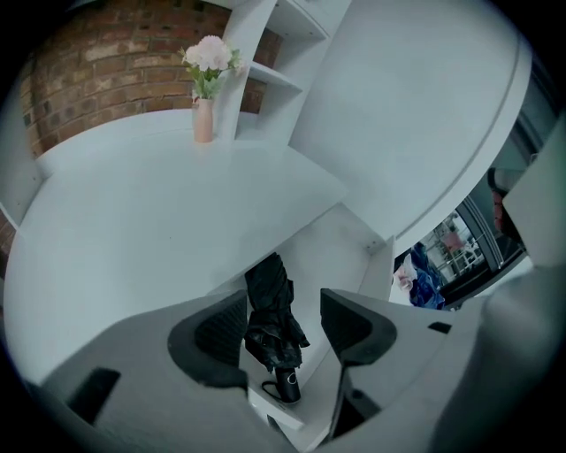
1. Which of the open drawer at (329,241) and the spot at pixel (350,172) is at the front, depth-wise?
open drawer at (329,241)
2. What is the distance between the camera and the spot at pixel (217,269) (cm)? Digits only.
14.4
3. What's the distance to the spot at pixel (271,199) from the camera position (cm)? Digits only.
26.6
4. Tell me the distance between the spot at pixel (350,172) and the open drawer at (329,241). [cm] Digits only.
54.8
